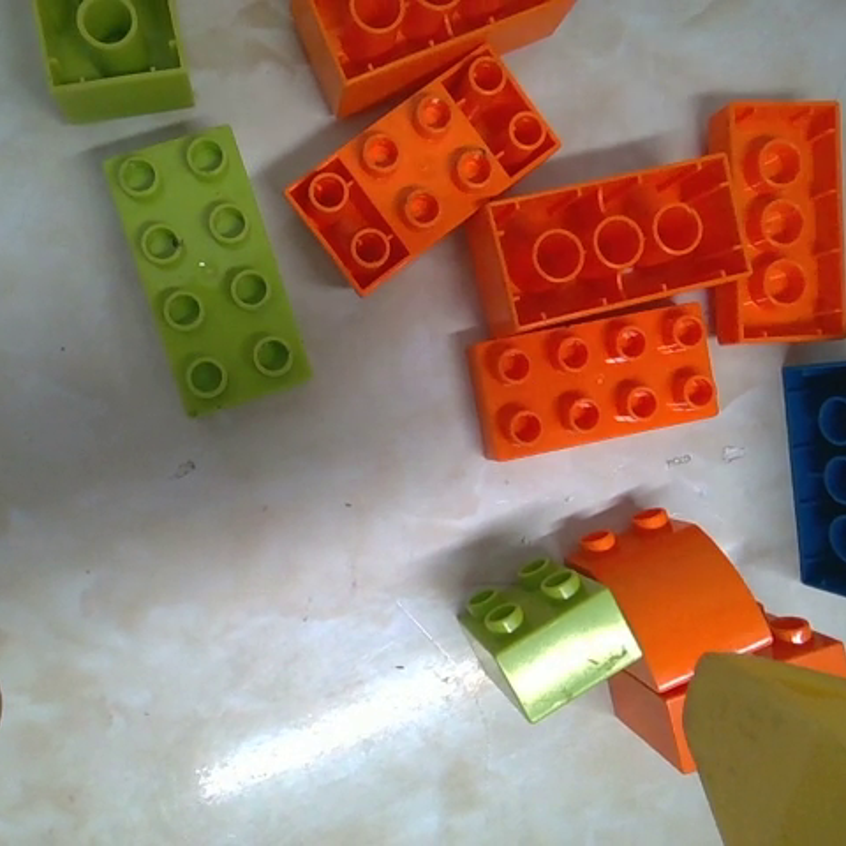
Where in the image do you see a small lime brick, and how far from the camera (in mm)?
column 547, row 635, 159 mm
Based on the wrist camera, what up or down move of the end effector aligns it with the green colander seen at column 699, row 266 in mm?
No green colander in this image.
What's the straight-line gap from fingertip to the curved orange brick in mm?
108 mm.
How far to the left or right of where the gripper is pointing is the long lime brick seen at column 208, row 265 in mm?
32 mm left.
